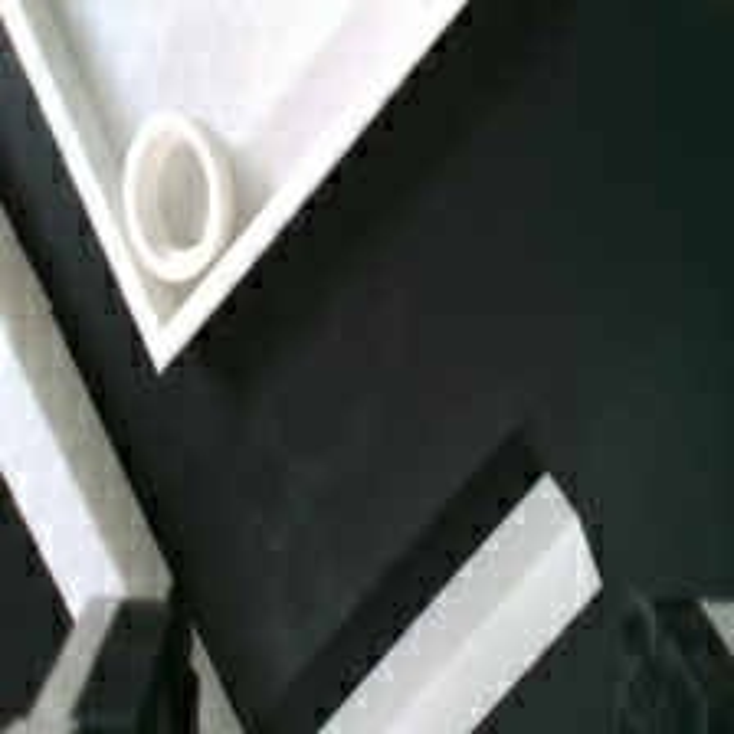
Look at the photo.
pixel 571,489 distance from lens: 231 mm
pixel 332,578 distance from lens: 228 mm
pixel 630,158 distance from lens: 217 mm
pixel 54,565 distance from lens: 194 mm
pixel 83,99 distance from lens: 190 mm
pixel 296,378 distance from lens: 217 mm
